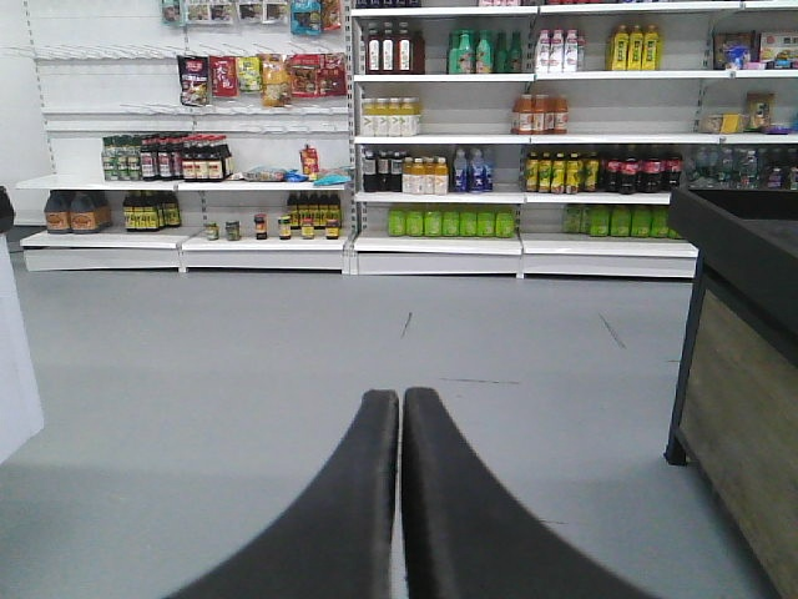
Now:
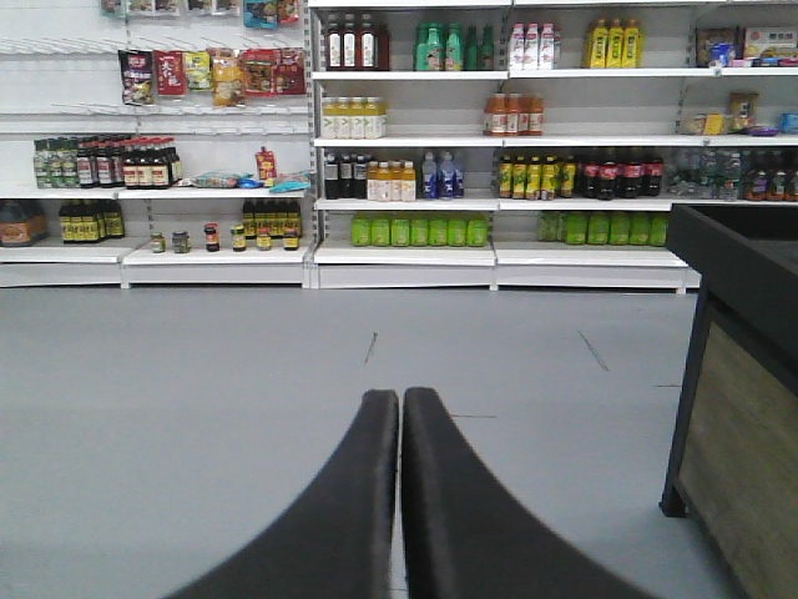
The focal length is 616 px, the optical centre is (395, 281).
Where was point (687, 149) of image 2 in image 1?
[705, 146]
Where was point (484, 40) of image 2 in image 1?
[512, 45]
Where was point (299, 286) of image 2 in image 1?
[340, 272]
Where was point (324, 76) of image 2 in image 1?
[364, 79]
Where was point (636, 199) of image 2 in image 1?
[656, 193]
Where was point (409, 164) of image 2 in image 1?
[442, 160]
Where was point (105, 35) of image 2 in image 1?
[166, 42]
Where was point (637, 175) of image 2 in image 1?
[657, 171]
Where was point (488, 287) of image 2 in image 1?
[515, 275]
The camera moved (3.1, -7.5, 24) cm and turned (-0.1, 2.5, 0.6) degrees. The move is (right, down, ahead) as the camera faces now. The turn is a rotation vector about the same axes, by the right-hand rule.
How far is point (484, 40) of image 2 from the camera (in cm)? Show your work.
In image 1: (512, 45)
Lens distortion: small
With the camera's turn undone = (512, 45) rotated by (0.1, -2.5, -0.6) degrees = (482, 44)
Parallax in y = 44 - 40 = 4 px, too small to triangulate
Depth ≈ 294.0 cm
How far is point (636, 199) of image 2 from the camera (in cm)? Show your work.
In image 1: (656, 193)
Lens distortion: small
With the camera's turn undone = (656, 193) rotated by (0.1, -2.5, -0.6) degrees = (624, 191)
Parallax in x = 624 - 636 = -12 px
Pixels from centre = 624 - 395 = 229 px
Depth = (focal length × move right - pixels from centre × move ahead) / parallax = (616 × 3.1 - 229 × 24) / (-12) = (1909.6 - 5496) / (-12) = -3586.4 / (-12) = 298.9 cm
